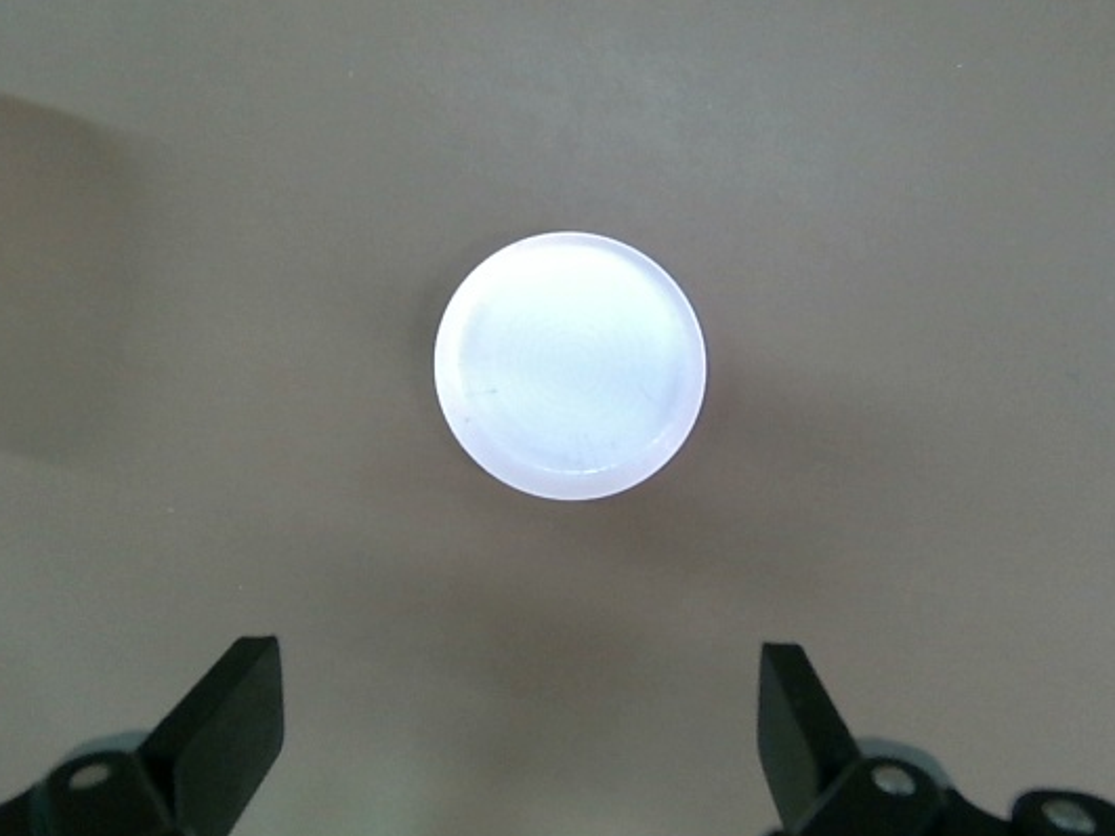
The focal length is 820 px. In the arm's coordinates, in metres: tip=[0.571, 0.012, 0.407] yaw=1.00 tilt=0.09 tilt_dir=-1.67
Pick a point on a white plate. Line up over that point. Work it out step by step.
White plate: at (570, 364)
Where the gripper would land: (607, 362)
Offset right in the image ≈ -0.026 m
Offset up in the image ≈ -0.001 m
Image right, in the arm's axes = (cos(yaw), sin(yaw)) = (cos(1.00), sin(1.00)) = (0.540, 0.841)
Image up, in the arm's axes = (-sin(yaw), cos(yaw)) = (-0.841, 0.540)
Move = offset right × image right + offset up × image up = -0.026 × (0.540, 0.841) + (-0.001) × (-0.841, 0.540) = (-0.013, -0.022) m
New position = tip + move = (0.571, 0.012) + (-0.013, -0.022) = (0.558, -0.010) m
Length of the move = √((-0.013)² + (-0.022)²) = 0.026 m
Lined up before the move (within 0.02 m)? 0.026 ≥ 0.02, so no
